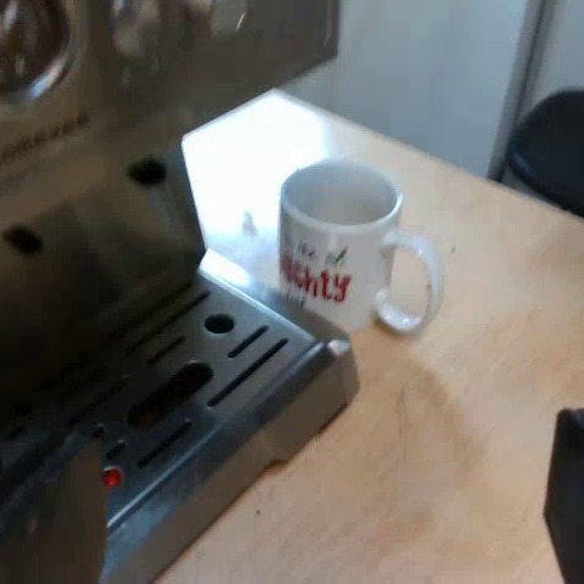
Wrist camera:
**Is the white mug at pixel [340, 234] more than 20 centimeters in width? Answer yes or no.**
No

